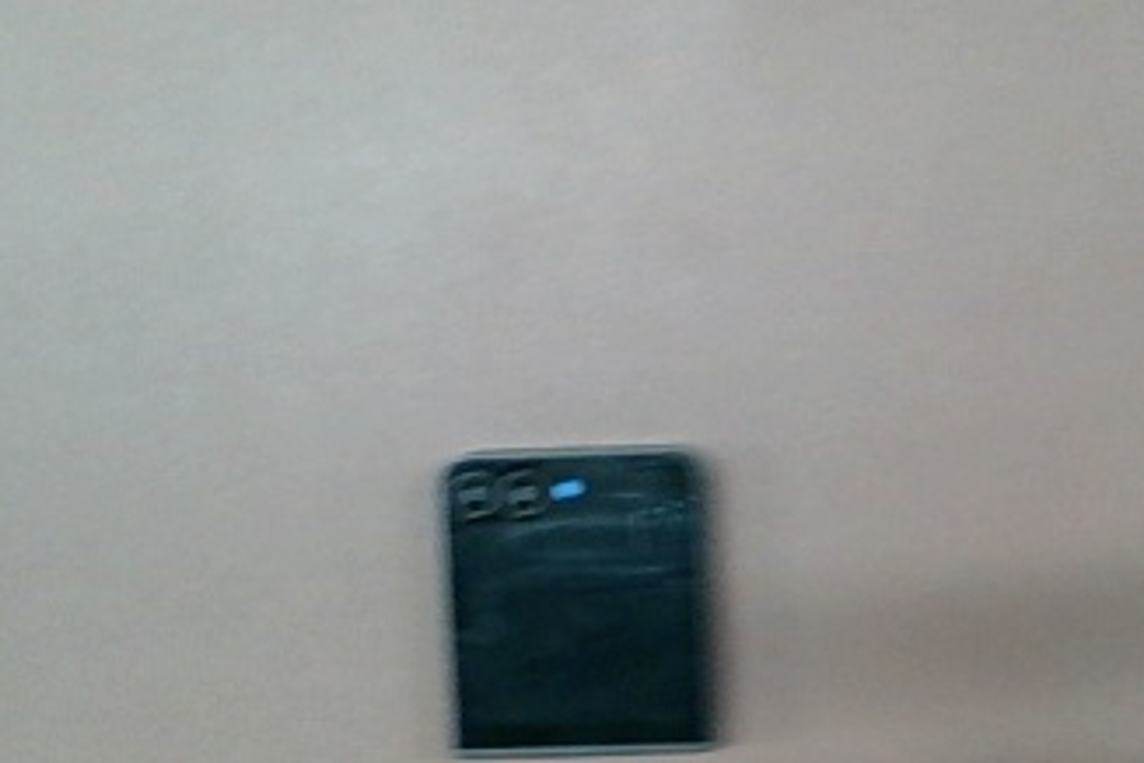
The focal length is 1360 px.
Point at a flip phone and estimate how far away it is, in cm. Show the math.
Pixel: (578, 603)
Edge pixels: (573, 449), (587, 754)
Apparent size = √((587 - 573)² + (754 - 449)²) = 305 px
Real size ≈ 8.4 cm
Distance = focal length · real size / apparent size = 1360 · 8.4 / 305 = 37.5 cm
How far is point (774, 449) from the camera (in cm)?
37.0
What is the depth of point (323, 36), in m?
0.363
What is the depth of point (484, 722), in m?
0.374
